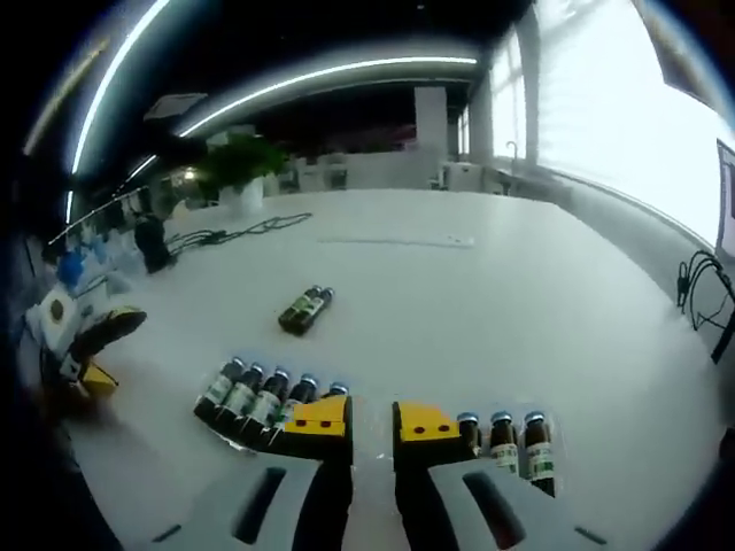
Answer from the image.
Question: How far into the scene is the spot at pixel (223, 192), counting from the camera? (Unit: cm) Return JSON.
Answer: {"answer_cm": 71.4}

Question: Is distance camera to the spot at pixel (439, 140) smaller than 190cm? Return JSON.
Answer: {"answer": false}

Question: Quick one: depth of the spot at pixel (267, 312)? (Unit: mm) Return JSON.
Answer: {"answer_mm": 270}

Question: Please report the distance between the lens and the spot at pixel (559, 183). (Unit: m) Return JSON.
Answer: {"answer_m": 1.245}

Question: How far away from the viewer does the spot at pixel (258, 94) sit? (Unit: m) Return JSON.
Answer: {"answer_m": 2.898}

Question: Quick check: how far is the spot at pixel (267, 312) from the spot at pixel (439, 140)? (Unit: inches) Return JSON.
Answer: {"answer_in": 184.0}

